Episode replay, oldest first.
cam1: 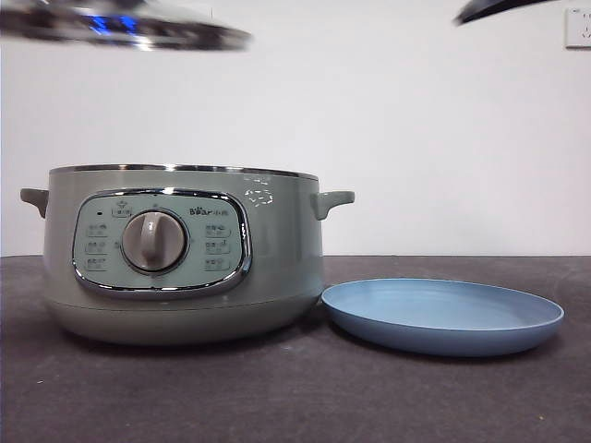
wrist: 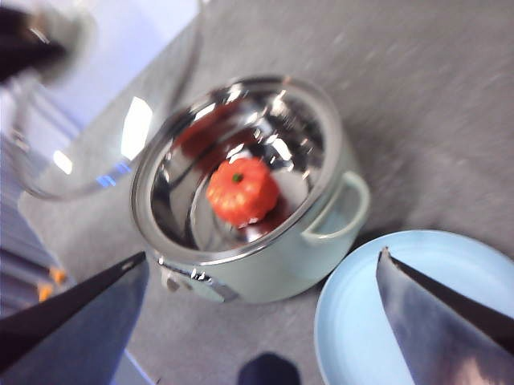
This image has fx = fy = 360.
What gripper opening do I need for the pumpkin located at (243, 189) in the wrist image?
7.4cm
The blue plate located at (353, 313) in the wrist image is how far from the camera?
37.3cm
